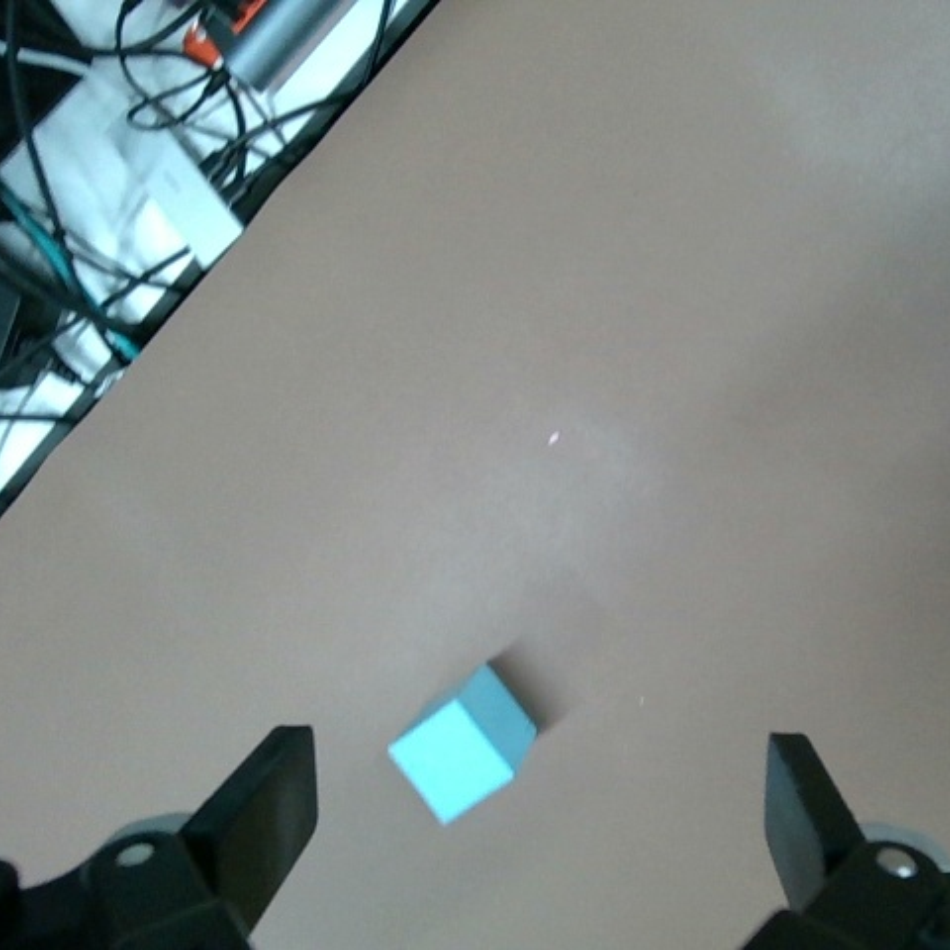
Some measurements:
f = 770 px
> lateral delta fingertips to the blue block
Left by 2.7 in
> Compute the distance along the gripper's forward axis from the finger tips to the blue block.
11.4 in
